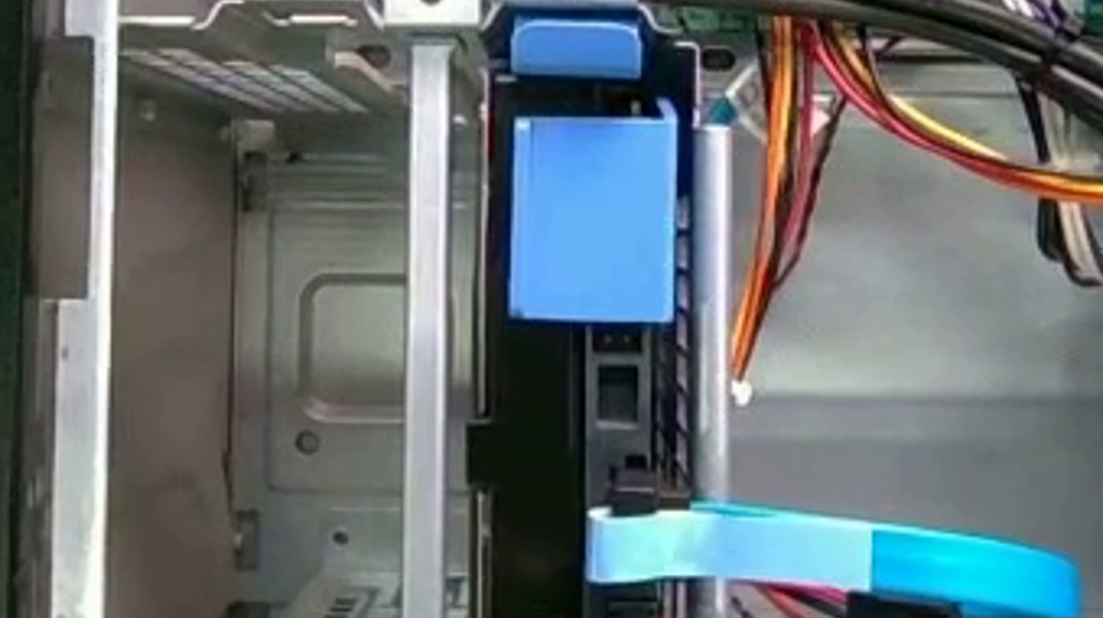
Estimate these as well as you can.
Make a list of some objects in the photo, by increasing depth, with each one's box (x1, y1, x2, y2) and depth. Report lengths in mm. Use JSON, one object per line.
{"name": "blue plastic strap", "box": [511, 16, 644, 81], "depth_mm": 163}
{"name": "red and yellow wire", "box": [729, 20, 800, 381], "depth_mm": 250}

